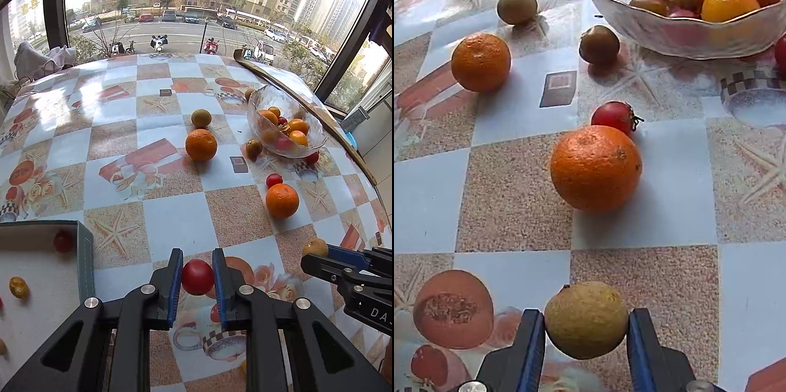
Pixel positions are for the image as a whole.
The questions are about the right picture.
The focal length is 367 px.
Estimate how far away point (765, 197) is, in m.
0.149
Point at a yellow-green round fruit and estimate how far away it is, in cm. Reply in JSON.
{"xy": [586, 320], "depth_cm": 11.1}
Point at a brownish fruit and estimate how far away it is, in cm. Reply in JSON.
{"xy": [598, 44], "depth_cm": 18.0}
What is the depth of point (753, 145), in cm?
15.7
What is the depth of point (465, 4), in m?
0.257
